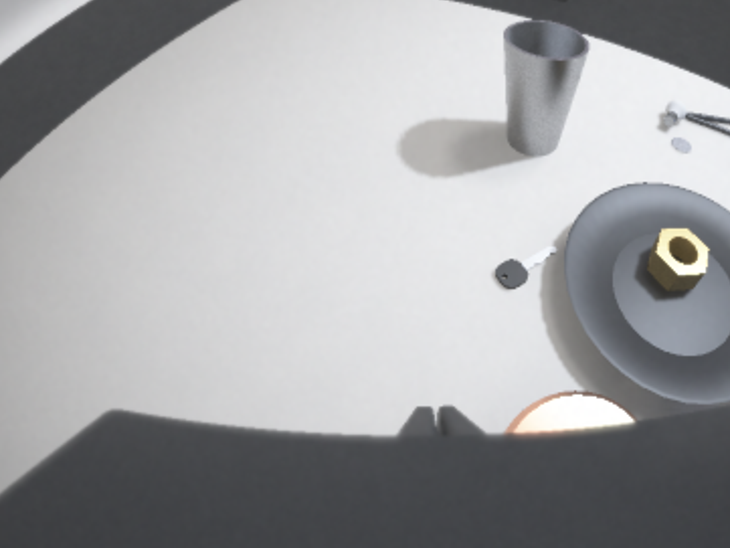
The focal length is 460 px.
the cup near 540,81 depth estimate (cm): 29
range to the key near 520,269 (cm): 29
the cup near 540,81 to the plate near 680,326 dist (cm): 19
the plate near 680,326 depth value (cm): 25
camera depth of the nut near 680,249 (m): 0.27
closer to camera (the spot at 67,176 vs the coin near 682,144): coin near 682,144
